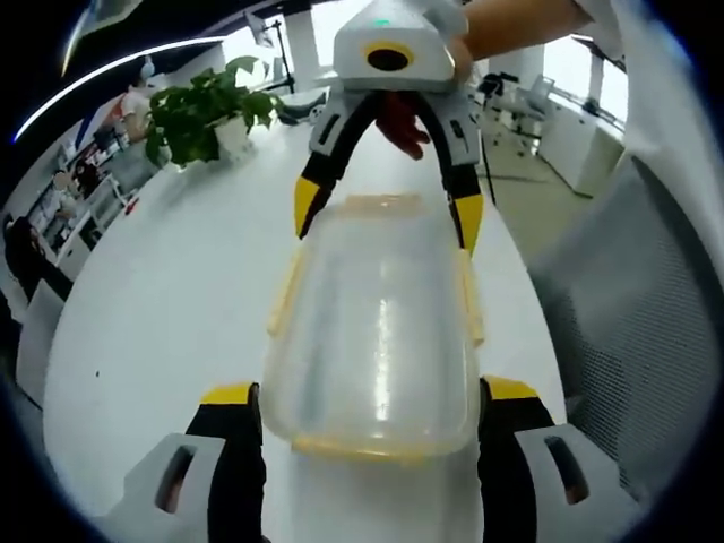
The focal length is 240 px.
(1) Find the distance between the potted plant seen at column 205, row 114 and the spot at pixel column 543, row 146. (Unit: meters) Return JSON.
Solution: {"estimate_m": 3.054}
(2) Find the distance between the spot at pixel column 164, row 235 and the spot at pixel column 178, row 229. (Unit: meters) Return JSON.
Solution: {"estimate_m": 0.043}
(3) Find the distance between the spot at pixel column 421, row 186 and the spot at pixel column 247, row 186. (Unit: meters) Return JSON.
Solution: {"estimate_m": 0.318}
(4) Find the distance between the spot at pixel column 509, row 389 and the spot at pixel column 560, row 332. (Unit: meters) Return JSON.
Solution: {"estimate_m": 0.155}
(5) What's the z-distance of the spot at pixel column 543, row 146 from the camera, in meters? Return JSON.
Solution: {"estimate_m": 1.921}
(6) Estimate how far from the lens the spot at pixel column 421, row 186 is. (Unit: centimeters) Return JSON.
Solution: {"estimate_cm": 32.9}
